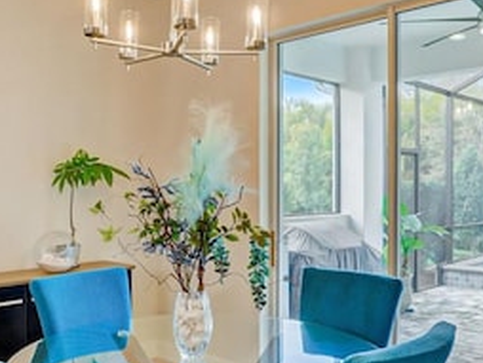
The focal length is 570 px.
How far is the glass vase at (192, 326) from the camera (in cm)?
210.2
